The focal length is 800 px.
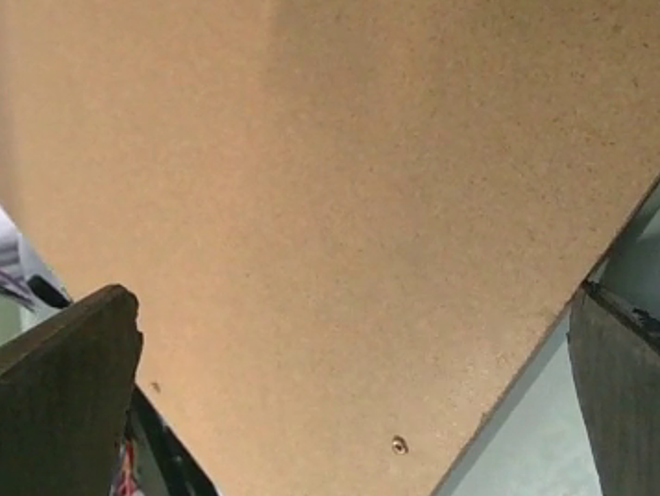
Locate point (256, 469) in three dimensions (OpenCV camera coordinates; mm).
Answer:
(-25, 75, 276)

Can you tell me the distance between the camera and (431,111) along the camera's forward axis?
155mm

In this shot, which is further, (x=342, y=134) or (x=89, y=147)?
(x=89, y=147)

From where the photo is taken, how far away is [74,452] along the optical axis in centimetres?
11.8

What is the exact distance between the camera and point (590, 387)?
135mm

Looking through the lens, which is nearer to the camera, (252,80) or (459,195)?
(459,195)

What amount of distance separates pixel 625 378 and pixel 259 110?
115mm

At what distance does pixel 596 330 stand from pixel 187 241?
15.0 centimetres

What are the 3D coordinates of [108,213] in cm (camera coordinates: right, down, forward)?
(-8.0, -1.3, 28.8)

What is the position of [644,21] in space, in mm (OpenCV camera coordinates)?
(47, -34, 116)

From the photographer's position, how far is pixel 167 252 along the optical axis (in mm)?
264

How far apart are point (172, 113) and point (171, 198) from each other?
0.031m

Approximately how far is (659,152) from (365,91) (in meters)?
0.066

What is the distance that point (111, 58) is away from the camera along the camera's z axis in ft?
0.803

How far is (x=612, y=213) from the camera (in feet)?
0.434

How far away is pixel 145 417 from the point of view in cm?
47.7

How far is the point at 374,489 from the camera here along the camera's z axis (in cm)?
22.4

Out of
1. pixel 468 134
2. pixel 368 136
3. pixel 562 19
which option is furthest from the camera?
pixel 368 136

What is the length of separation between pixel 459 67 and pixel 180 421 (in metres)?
0.205

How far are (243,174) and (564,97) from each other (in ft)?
0.338

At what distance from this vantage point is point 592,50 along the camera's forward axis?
125mm

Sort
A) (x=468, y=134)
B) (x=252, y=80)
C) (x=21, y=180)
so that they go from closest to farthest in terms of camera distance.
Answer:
(x=468, y=134)
(x=252, y=80)
(x=21, y=180)
